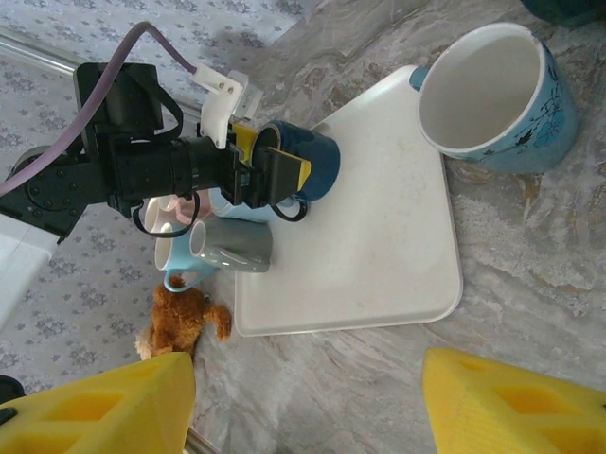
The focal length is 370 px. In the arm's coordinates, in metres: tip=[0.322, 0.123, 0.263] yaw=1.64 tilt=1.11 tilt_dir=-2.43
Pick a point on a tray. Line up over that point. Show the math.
Tray: at (379, 236)
Spot straight below the gripper: (598, 360)
Offset right in the picture ~ -0.163 m
Offset up in the picture ~ 0.130 m
Picture right, in the arm's axes = (cos(yaw), sin(yaw)) = (cos(1.64), sin(1.64)) = (-0.069, 0.998)
Picture up, in the arm's axes = (-sin(yaw), cos(yaw)) = (-0.998, -0.069)
Move = offset right * picture right + offset up * picture up = -0.163 * (-0.069, 0.998) + 0.130 * (-0.998, -0.069) = (-0.118, -0.172) m
Target = tip + move = (0.322, 0.123) + (-0.118, -0.172) = (0.204, -0.049) m
Distance to move = sqrt((-0.118)**2 + (-0.172)**2) = 0.209 m
Lined up already (within 0.02 m)? 0.209 >= 0.02, so no
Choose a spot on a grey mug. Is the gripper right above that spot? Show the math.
Grey mug: at (232, 244)
Spot straight below the gripper: (598, 360)
Offset right in the picture ~ -0.367 m
Offset up in the picture ~ 0.162 m
Picture right, in the arm's axes = (cos(yaw), sin(yaw)) = (cos(1.64), sin(1.64)) = (-0.069, 0.998)
Picture up, in the arm's axes = (-sin(yaw), cos(yaw)) = (-0.998, -0.069)
Move = offset right * picture right + offset up * picture up = -0.367 * (-0.069, 0.998) + 0.162 * (-0.998, -0.069) = (-0.136, -0.377) m
Target = tip + move = (0.322, 0.123) + (-0.136, -0.377) = (0.186, -0.254) m
Distance to move = sqrt((-0.136)**2 + (-0.377)**2) = 0.401 m
Lined up (within 0.02 m)? 0.401 >= 0.02, so no
